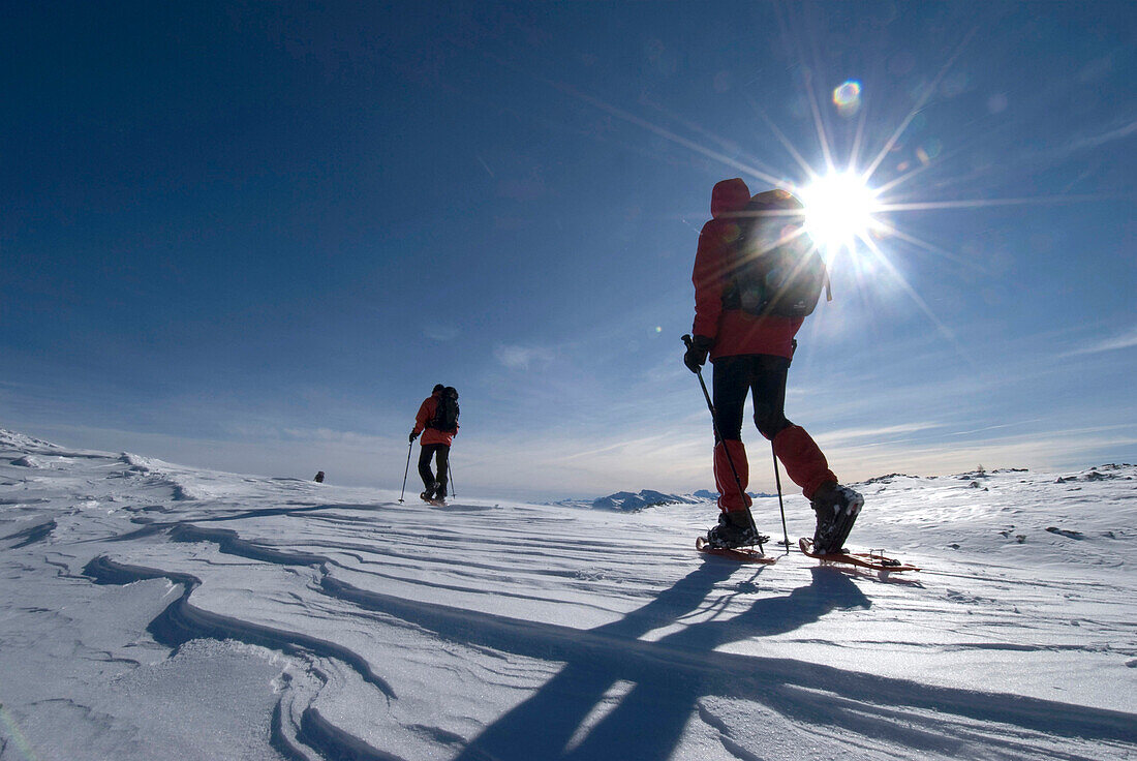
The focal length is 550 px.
Operator: the depth at the backpack at <773, 262>?
Options: 267 centimetres | 564 centimetres | 1191 centimetres
Robot: 267 centimetres
